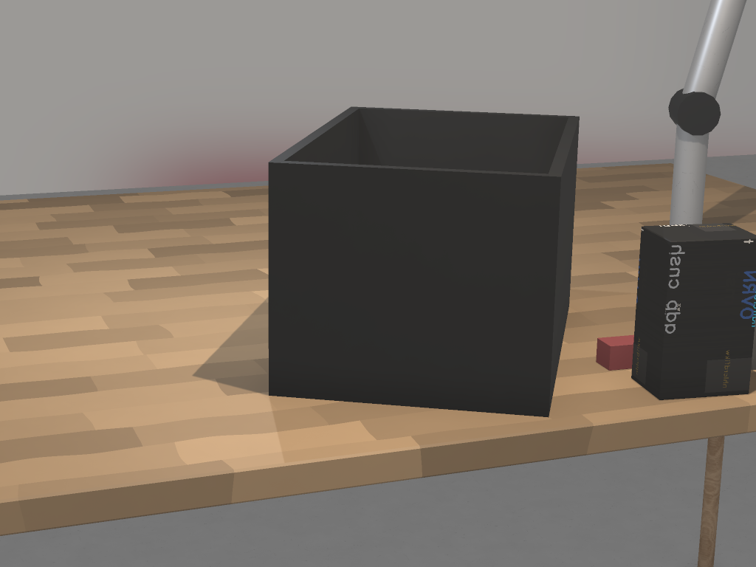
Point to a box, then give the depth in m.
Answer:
(695, 311), 1.317 m

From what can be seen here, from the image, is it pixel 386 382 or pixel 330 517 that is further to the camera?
pixel 330 517

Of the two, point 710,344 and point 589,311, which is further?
point 589,311

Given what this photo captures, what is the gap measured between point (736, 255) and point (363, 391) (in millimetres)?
366

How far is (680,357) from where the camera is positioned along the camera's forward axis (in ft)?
4.35

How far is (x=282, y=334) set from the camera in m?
1.31

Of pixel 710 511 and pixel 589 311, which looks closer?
pixel 589 311

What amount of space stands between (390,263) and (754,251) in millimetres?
340

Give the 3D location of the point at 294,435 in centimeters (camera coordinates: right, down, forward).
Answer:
(-7.2, 13.1, 122.6)

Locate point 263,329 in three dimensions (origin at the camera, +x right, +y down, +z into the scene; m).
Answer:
(-0.124, 0.050, 1.531)

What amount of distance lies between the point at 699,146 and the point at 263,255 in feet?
1.88

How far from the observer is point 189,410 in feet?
4.21

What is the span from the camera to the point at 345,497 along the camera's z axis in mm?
2831

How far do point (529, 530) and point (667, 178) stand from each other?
0.73m

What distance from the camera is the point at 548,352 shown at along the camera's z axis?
1.27 meters

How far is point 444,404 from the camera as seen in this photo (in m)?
1.30

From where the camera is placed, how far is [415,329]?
1284 millimetres

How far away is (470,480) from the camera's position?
115.05 inches
